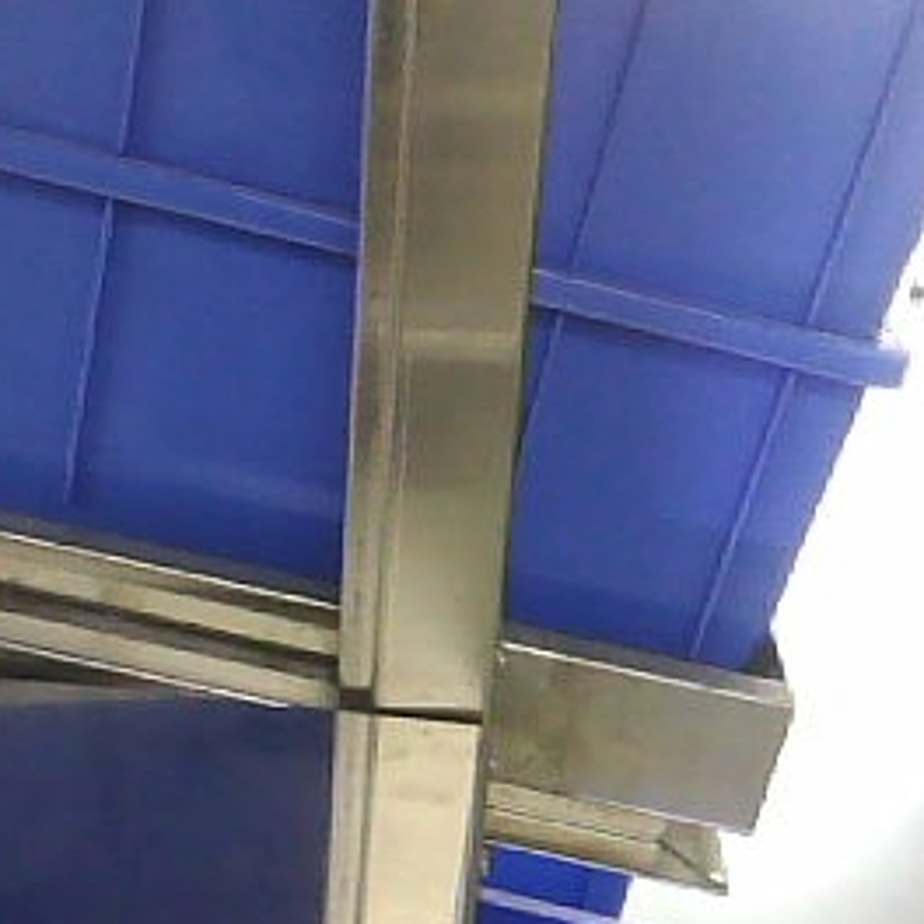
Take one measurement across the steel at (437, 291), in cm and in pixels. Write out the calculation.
Physical size ≈ 6.1 cm
Opposite edges: (362, 288), (526, 296)
Size in the image = sqrt((526 - 362)^2 + (296 - 288)^2) = 164 px
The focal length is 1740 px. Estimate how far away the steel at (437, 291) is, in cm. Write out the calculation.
Depth = focal length * physical size / size in the image = 1740 * 6.1 / 164 = 64.7 cm
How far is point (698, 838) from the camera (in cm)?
83.1
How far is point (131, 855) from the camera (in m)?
0.607
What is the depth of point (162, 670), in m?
0.738
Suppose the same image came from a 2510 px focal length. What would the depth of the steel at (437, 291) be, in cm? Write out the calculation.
Depth = focal length * physical size / size in the image = 2510 * 6.1 / 164 = 93.4 cm
